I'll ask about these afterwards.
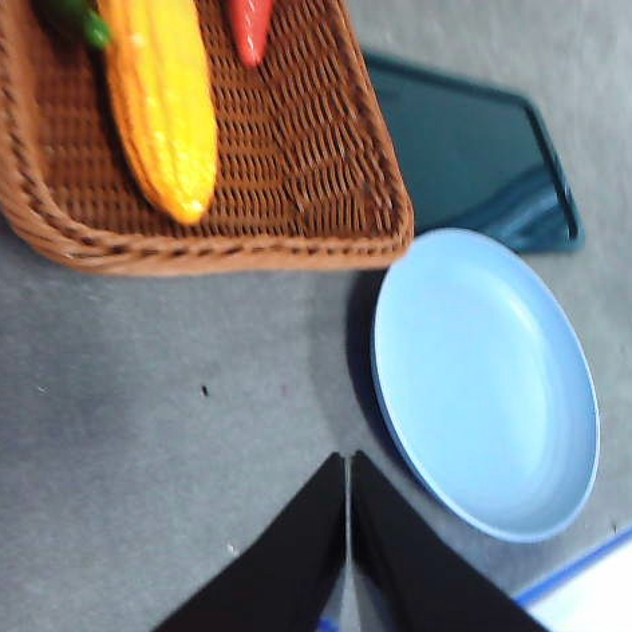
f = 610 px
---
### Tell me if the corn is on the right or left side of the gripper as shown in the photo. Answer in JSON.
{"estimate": "left"}

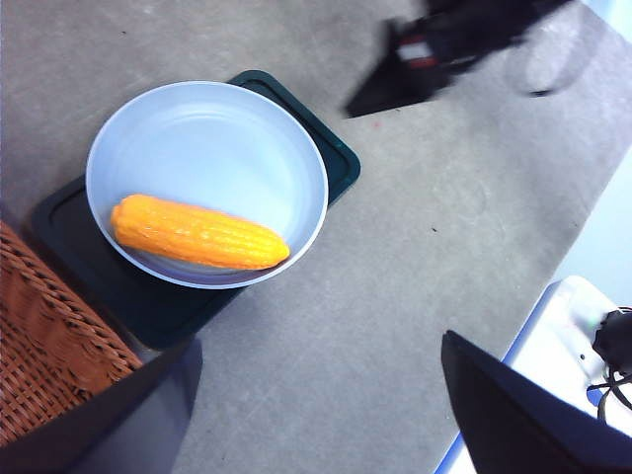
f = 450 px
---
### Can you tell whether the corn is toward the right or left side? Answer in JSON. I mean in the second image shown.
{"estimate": "left"}

